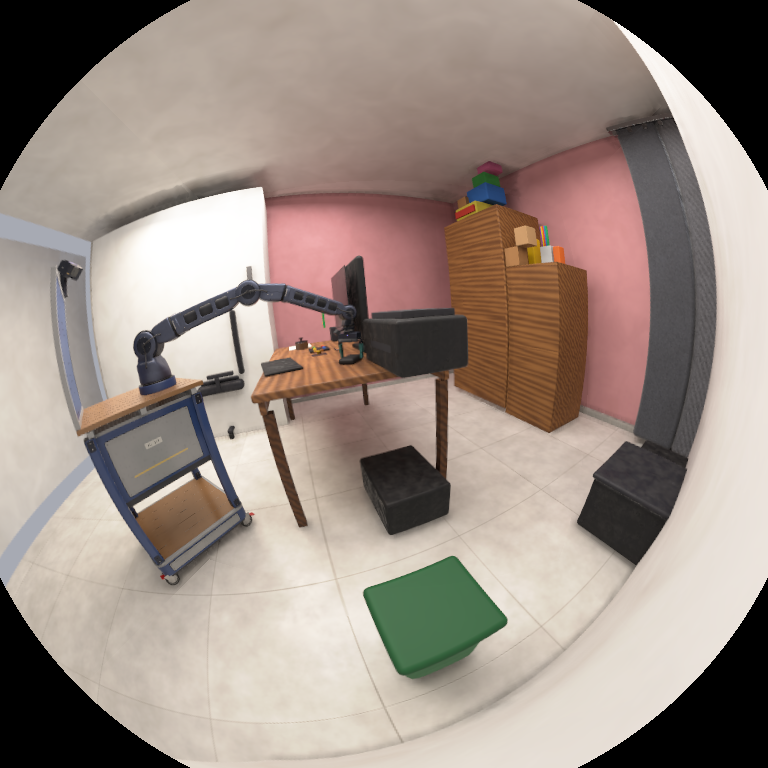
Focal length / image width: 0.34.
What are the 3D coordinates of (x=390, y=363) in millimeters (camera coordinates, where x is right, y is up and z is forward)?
(26, 81, 1021)

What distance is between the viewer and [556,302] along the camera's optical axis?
1536mm

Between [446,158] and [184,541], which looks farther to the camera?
[446,158]

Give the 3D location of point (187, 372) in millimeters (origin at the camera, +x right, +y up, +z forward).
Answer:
(-1912, 112, 2017)

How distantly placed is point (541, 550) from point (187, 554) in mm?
1632

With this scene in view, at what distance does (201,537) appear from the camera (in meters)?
0.87

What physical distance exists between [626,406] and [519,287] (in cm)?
145.2

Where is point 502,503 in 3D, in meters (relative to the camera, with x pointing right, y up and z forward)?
(0.646, -0.652, 1.210)

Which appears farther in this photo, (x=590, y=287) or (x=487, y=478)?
(x=590, y=287)

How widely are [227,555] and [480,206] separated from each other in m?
3.50

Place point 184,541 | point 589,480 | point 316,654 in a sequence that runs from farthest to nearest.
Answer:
point 589,480
point 184,541
point 316,654

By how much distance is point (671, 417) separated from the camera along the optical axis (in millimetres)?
1029

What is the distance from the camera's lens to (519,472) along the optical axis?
56.48 inches

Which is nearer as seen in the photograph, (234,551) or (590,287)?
(234,551)

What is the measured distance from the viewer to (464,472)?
153.9cm

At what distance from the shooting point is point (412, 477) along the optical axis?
1.22 metres

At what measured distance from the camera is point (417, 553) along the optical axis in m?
0.99

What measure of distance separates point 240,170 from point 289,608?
3270 millimetres

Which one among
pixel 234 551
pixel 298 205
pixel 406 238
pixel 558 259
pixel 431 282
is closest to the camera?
pixel 234 551

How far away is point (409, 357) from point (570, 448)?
155.2cm

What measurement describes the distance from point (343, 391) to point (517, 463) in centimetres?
231.9

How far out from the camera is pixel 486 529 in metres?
1.06

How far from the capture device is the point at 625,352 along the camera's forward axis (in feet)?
5.01
